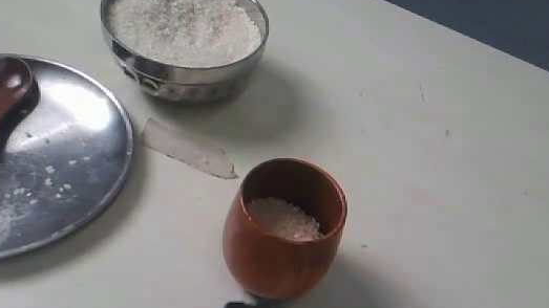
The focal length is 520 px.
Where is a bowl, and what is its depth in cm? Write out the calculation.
Position in the image: (166, 81)
Edges: (104, 36), (267, 36)
Size in pixels = 267 - 104 = 163 px
Actual size: about 13.0 cm
Depth = focal length * actual size / size in pixels = 520 * 13.0 / 163 = 41.5 cm
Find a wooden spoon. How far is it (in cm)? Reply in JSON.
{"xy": [6, 81], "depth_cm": 41.9}
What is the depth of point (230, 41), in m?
0.440
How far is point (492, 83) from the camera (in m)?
0.548
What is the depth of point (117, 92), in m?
0.452
